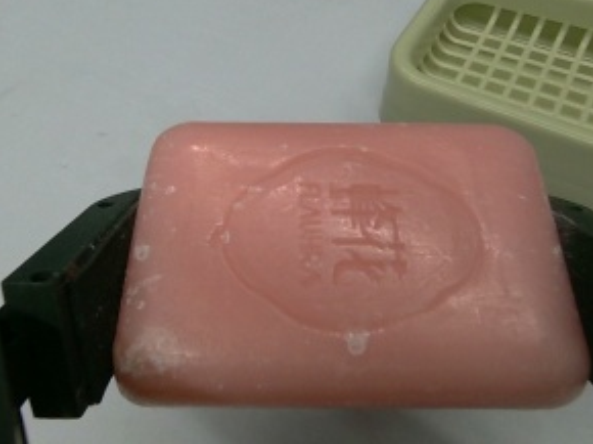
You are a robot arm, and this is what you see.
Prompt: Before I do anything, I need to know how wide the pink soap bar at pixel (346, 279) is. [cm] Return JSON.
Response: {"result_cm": 4.7}

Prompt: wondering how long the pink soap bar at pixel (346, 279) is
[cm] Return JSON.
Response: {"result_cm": 7.1}

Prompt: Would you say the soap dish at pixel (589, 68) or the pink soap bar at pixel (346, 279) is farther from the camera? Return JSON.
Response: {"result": "soap dish"}

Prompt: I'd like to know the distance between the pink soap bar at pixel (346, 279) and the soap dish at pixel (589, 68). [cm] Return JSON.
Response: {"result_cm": 17.4}

